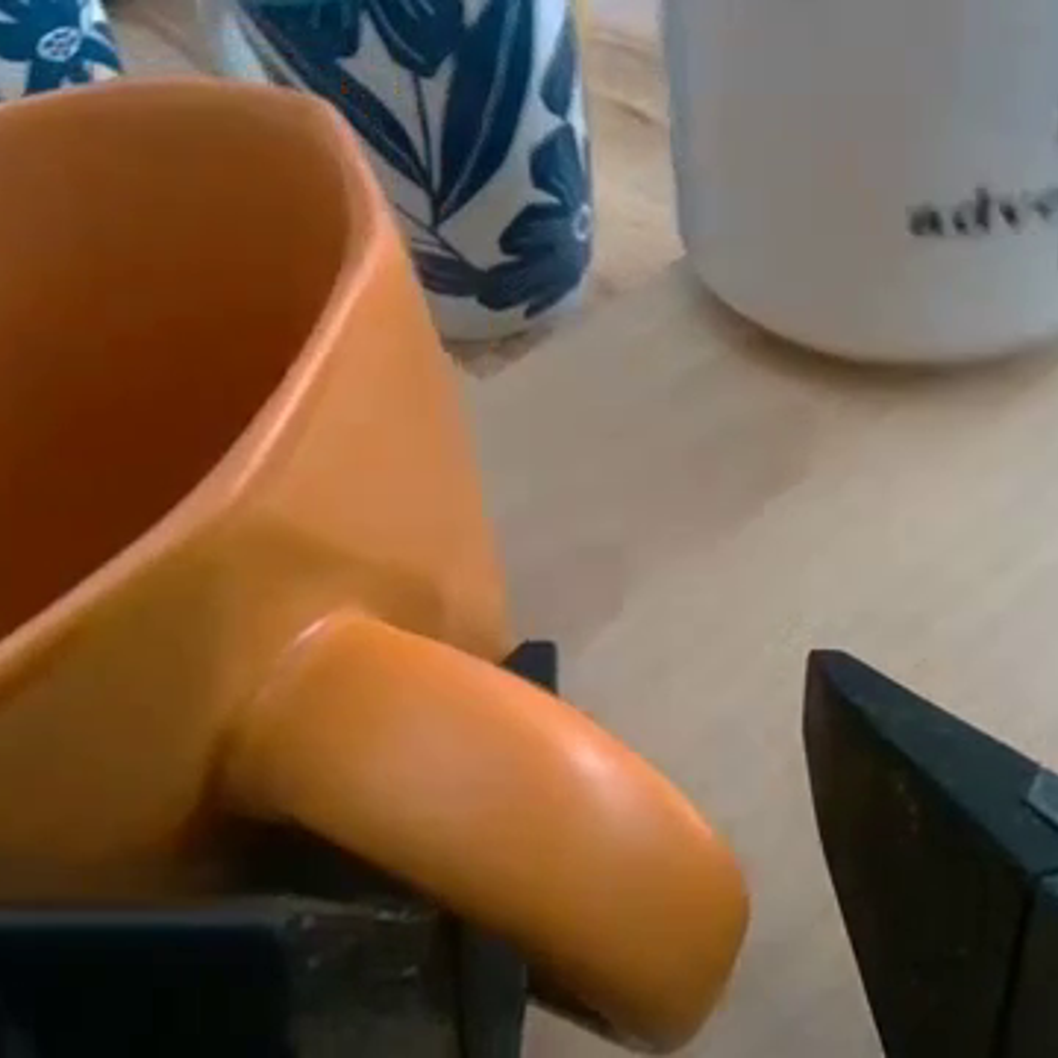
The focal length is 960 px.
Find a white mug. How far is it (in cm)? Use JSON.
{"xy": [938, 171], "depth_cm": 15.0}
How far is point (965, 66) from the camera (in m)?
0.14
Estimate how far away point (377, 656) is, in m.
0.06
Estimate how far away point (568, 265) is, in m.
0.29
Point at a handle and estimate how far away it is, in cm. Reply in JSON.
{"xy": [409, 750], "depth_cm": 5.9}
